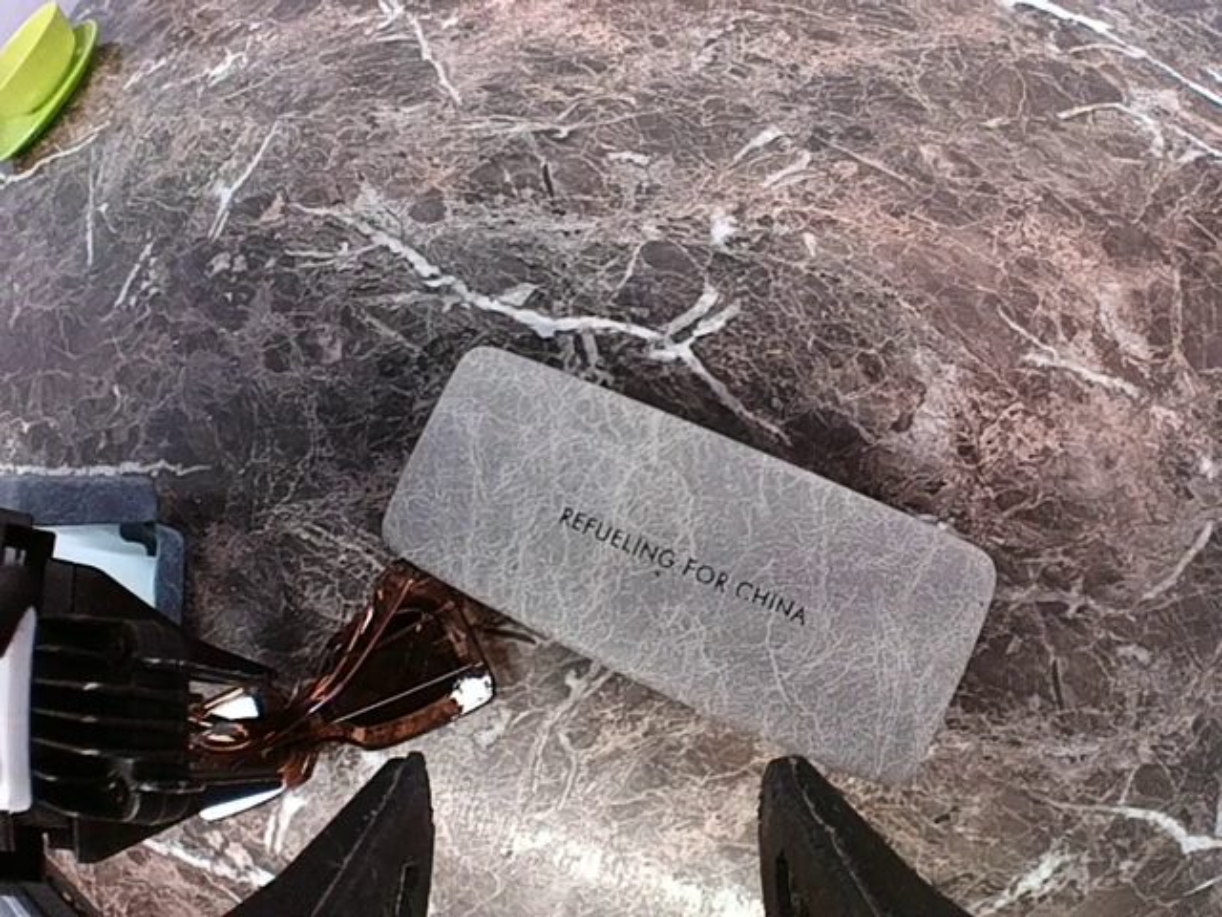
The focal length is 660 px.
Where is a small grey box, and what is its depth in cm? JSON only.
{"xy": [812, 616], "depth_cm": 15.0}
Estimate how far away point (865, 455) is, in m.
0.188
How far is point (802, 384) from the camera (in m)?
0.197
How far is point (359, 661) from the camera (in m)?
0.192
